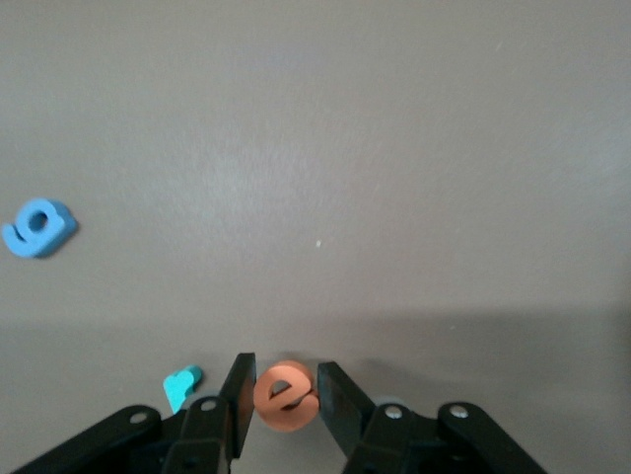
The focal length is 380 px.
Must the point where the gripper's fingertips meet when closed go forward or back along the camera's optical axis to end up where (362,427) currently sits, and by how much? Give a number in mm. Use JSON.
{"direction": "back", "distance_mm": 54}

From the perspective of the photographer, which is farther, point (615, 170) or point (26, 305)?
point (26, 305)

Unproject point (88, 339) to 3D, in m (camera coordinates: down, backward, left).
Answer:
(0.053, -0.198, 0.120)

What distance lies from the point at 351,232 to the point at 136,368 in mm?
129

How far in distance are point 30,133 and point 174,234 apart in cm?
10.2

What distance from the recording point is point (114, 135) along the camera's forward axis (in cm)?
20.1

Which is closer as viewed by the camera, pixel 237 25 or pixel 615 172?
pixel 615 172

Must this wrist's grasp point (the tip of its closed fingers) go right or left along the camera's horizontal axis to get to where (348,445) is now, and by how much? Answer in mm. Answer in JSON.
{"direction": "right", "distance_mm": 18}

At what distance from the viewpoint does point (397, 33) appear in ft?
0.605

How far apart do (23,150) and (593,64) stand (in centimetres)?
29.1

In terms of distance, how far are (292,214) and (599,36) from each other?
0.535ft

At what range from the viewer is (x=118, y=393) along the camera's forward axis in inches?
7.65

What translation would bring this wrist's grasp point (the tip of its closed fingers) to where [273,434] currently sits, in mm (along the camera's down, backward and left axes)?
(35, -20, 11)

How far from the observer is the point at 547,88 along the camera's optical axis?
0.573 feet

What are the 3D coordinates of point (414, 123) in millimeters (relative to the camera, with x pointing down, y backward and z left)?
(-55, -182, -46)

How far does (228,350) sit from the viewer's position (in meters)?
0.188

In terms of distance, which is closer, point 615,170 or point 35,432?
point 615,170

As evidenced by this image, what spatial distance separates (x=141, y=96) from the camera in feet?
0.656

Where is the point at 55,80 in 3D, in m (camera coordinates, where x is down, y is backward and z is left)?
(-0.086, -0.207, 0.144)

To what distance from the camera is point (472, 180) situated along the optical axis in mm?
177

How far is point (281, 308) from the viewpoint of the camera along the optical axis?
18.6 centimetres

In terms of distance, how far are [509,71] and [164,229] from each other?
0.185 metres

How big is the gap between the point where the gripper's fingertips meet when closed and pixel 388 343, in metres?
0.048

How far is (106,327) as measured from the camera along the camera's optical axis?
0.197 m

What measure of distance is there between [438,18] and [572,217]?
113 mm
